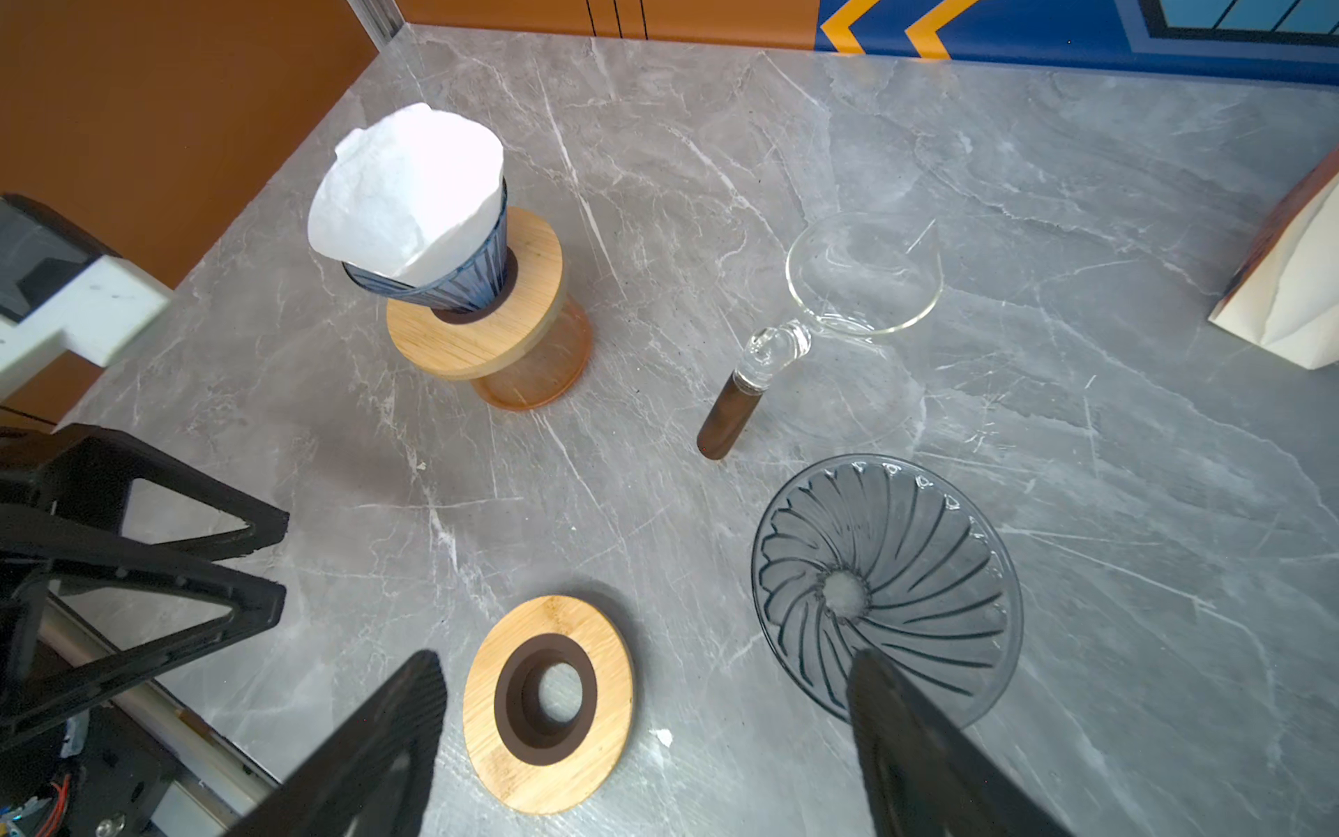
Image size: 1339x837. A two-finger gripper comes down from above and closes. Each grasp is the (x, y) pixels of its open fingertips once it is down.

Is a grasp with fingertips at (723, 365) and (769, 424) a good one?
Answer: Yes

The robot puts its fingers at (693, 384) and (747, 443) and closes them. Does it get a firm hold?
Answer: No

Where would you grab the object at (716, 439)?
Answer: [[728, 361], [774, 418]]

